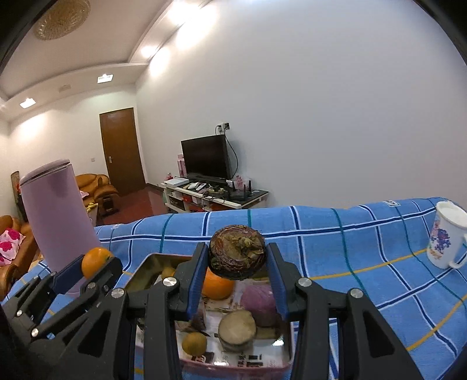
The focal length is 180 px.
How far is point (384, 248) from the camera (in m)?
0.230
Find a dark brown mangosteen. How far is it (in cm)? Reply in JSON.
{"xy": [237, 256], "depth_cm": 10.8}
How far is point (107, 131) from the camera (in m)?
3.122
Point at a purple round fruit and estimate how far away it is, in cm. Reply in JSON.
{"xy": [260, 298], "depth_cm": 15.8}
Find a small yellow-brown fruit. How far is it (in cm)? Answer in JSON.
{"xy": [194, 343], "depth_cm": 13.4}
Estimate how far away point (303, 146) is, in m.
1.239
